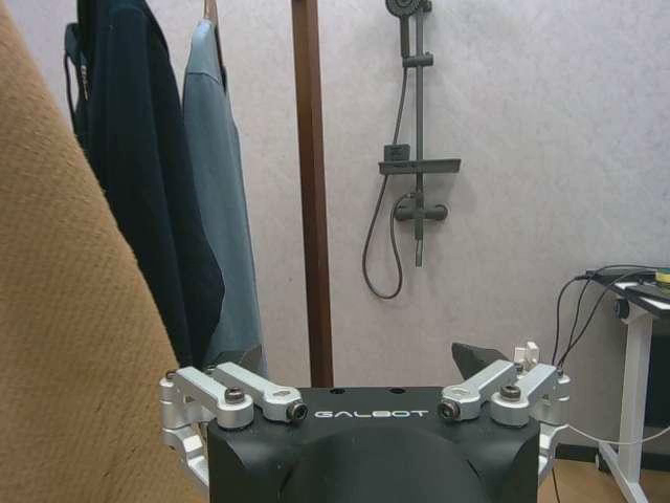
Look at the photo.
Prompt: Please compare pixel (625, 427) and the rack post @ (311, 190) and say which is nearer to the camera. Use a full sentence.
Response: Checking pixel (625, 427) against the rack post @ (311, 190), the one with less depth is the rack post @ (311, 190).

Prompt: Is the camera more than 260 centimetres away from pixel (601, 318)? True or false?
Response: false

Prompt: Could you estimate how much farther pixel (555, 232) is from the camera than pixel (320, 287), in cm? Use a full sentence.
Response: From the camera, pixel (555, 232) is more distant than pixel (320, 287) by 60 centimetres.

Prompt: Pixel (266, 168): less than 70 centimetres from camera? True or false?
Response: false

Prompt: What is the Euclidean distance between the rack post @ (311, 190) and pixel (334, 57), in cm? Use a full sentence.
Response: Pixel (334, 57) lies at a distance from the rack post @ (311, 190) of about 95 centimetres.

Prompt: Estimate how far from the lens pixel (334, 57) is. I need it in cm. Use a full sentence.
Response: The camera sees pixel (334, 57) at a depth of 154 centimetres.

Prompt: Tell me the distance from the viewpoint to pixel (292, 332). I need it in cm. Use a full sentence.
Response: The distance from the camera to pixel (292, 332) comes out to 174 centimetres.

